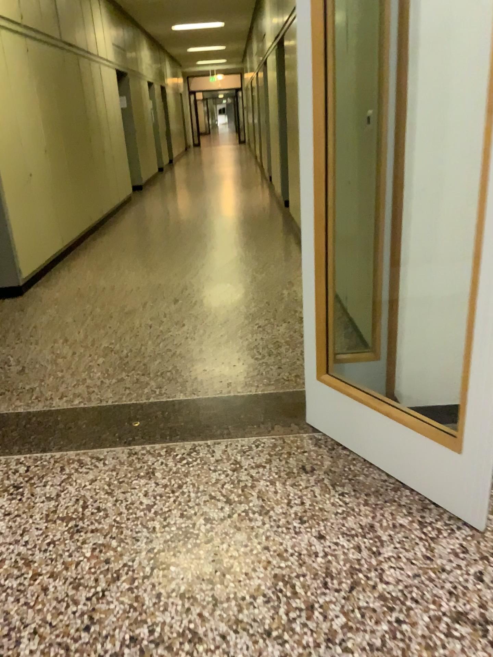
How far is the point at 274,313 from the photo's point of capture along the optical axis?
4.03m

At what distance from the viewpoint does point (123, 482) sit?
2250mm

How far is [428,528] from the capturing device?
1.89m

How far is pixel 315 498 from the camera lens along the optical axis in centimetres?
209

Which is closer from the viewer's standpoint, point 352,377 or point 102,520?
point 102,520

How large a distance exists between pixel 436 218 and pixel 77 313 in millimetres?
2995

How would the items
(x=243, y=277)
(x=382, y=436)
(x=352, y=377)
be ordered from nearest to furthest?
(x=382, y=436)
(x=352, y=377)
(x=243, y=277)

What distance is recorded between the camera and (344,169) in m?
3.22

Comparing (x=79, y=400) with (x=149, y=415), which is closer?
(x=149, y=415)

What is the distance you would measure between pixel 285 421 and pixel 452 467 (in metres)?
0.91

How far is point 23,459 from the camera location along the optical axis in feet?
8.05

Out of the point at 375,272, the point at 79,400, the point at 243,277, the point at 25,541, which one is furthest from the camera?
the point at 243,277

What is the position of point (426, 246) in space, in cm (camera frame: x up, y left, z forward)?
(31, -74, 225)

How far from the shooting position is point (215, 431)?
2586 mm

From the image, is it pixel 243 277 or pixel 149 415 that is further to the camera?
pixel 243 277

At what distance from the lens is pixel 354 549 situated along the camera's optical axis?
183cm

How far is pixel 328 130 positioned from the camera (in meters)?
2.25

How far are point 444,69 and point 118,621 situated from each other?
216 centimetres

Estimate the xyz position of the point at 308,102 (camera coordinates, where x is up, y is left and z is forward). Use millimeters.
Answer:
(815, -234, 2045)

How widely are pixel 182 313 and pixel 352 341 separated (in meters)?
1.50

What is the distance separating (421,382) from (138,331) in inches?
83.3

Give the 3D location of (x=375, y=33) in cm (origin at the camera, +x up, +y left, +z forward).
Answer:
(147, -66, 280)

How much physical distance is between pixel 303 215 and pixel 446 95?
680mm
